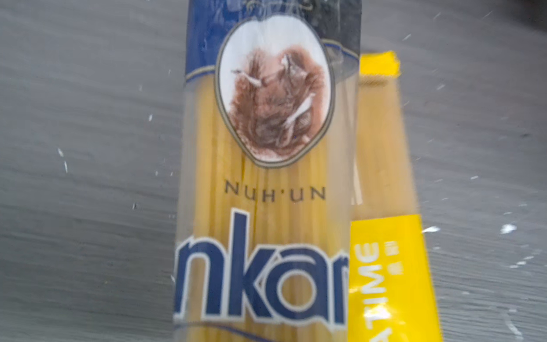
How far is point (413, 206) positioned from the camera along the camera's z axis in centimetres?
22.9

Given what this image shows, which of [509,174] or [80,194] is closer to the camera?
[80,194]

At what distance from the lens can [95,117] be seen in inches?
8.64

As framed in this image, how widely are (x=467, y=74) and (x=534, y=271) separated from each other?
0.175 m

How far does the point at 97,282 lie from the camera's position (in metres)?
0.194

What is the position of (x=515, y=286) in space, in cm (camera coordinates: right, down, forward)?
(20.3, 9.2, 25.9)

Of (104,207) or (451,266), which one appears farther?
(451,266)

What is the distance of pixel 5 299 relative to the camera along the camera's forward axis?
0.180 metres

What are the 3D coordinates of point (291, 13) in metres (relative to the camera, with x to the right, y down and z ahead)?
(0.005, -0.040, 0.085)

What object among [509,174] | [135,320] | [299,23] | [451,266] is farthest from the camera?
[509,174]

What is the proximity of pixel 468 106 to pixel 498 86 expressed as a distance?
0.136ft

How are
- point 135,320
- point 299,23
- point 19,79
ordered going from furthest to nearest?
point 19,79 > point 135,320 > point 299,23

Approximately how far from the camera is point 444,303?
0.243m

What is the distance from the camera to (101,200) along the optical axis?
0.679ft

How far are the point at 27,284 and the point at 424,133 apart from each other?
0.328m

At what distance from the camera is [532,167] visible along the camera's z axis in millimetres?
291

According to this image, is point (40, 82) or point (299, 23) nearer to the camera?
point (299, 23)

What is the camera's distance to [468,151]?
281mm

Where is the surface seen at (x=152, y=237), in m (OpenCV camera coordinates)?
(-0.089, 0.045, 0.208)

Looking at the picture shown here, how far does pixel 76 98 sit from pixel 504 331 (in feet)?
1.251

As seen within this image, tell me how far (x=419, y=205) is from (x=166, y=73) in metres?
0.234

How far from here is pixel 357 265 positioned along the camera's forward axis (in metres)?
0.209

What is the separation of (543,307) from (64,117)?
1.356ft
